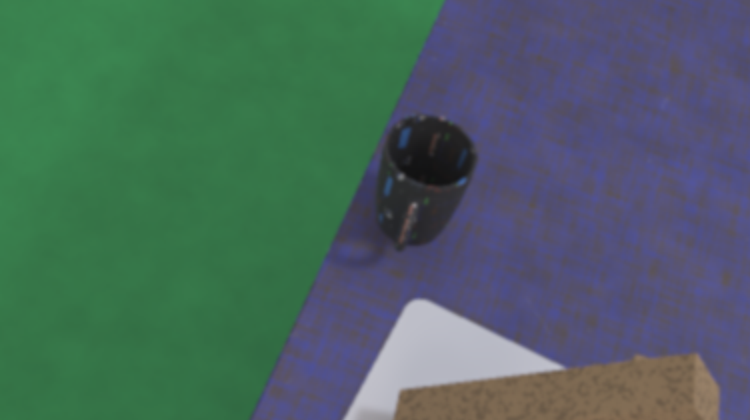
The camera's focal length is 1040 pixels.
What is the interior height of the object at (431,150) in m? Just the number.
0.091
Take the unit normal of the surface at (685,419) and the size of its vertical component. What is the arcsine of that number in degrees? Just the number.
1
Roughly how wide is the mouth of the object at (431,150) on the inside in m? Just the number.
0.073
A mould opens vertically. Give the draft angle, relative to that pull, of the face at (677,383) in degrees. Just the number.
48
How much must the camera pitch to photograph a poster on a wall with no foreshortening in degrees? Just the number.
53
